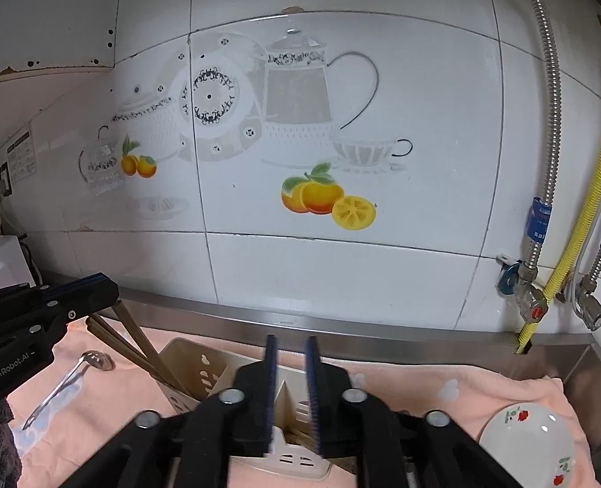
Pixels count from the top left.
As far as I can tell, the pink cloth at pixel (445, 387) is 30.9 cm from the camera.
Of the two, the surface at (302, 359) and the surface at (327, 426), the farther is the surface at (302, 359).
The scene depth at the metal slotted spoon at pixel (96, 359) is 34.5 cm.
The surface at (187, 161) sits 29.0 cm from the camera.
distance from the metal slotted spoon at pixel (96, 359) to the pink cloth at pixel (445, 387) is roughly 56.0 cm
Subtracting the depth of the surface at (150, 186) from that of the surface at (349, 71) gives -9.0 cm.
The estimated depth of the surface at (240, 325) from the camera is 34.4 cm.
